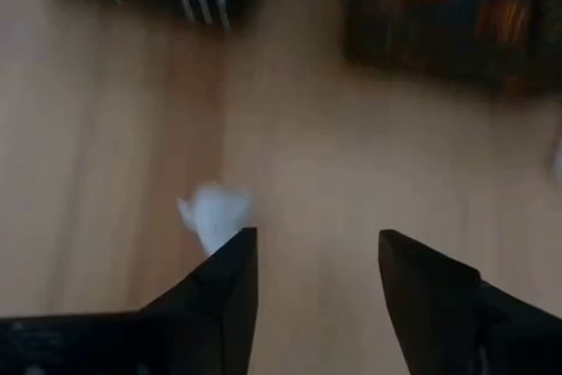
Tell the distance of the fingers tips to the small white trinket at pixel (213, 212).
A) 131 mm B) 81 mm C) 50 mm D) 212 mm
C
